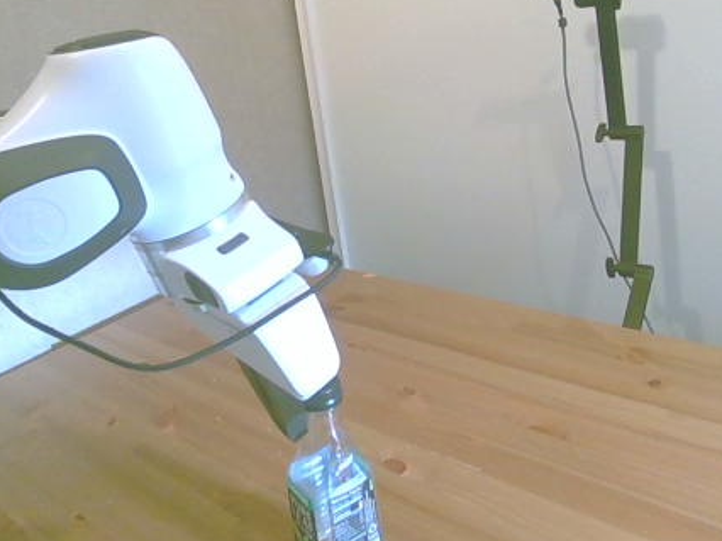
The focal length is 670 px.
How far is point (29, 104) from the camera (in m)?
0.393
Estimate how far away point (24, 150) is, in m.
0.374
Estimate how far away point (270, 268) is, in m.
0.420
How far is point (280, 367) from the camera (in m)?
0.423
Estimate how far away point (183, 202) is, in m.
0.432
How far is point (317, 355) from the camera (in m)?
0.434
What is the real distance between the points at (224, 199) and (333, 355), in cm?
12.6
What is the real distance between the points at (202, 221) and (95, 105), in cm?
9.7
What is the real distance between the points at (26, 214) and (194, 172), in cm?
10.1
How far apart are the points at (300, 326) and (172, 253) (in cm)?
9.8
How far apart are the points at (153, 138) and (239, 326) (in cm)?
14.7
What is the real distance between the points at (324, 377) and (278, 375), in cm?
3.2
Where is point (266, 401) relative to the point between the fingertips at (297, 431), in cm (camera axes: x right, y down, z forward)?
-2.3, -3.2, -1.9
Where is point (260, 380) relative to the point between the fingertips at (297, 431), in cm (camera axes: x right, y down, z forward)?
-2.6, -5.3, -3.4
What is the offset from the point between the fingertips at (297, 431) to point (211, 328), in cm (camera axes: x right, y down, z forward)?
-6.5, -9.2, -2.7
